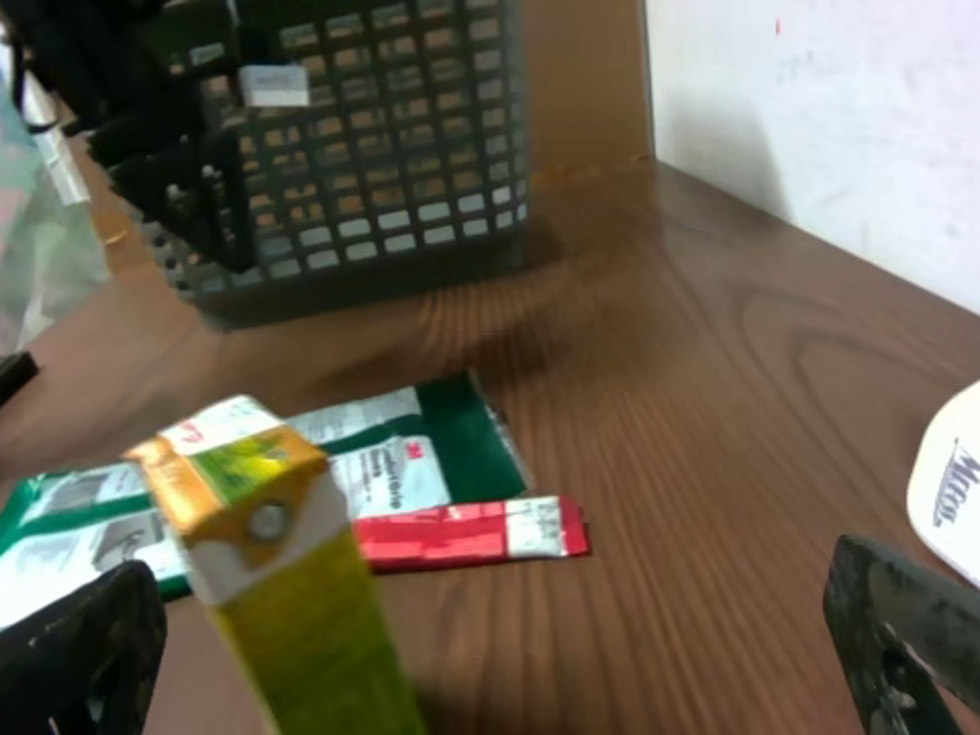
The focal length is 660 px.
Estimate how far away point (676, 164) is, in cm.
87.6
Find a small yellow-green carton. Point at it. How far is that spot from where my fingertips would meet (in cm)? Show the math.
Where the fingertips would meet: pixel (474, 607), depth ≈ 9.5 cm
Small yellow-green carton: pixel (248, 497), depth ≈ 14.8 cm
Forward = object depth − fingertip depth = 14.8 − 9.5 = 5.3 cm
Right of the fingertips ≈ -5.1 cm
Down from the fingertips ≈ -0.5 cm
Total distance = √(forward² + right² + down²) = √(5.3² + (-5.1)² + (-0.5)²) = 7.4 cm
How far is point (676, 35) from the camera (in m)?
0.795
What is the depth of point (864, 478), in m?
0.302
